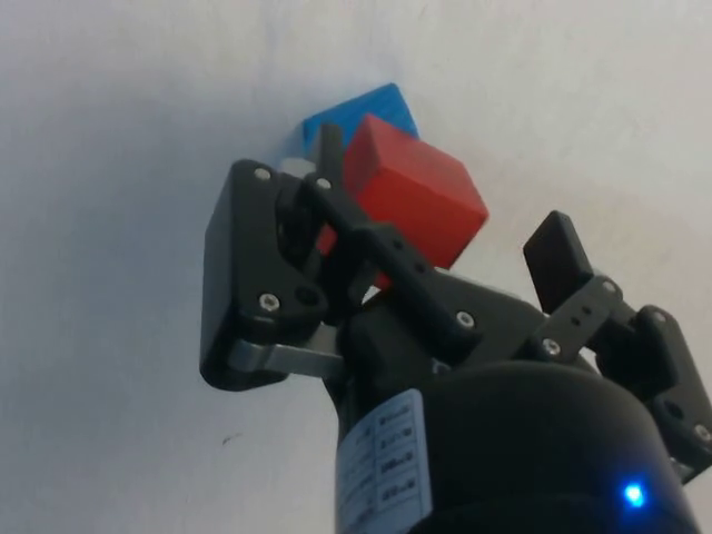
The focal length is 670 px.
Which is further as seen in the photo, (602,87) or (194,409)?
(194,409)

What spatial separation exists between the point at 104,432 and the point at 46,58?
236 millimetres

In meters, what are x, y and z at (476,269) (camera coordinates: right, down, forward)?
(0.068, -0.005, 0.389)

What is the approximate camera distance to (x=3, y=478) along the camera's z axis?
44.7cm

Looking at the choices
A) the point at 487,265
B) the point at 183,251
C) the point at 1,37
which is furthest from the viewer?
the point at 487,265

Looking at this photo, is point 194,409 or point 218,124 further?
point 194,409

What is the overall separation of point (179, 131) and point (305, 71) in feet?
0.220

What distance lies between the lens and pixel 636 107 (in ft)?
1.124

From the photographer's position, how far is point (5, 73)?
304mm

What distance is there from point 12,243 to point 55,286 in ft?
0.103

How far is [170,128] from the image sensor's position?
0.325 meters

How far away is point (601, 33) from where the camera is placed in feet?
1.050

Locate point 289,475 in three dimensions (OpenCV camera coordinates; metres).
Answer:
(-0.048, 0.137, 0.473)

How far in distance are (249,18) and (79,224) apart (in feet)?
0.451

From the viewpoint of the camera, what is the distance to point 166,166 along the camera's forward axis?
336mm

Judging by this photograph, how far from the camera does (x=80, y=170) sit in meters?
0.333

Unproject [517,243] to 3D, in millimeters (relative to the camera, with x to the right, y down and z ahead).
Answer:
(90, -20, 382)

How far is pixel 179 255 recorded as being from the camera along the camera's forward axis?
365mm

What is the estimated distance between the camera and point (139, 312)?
1.257 feet

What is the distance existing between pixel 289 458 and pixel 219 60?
271 millimetres

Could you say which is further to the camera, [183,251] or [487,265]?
[487,265]

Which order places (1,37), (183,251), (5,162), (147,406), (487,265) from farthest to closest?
1. (147,406)
2. (487,265)
3. (183,251)
4. (5,162)
5. (1,37)
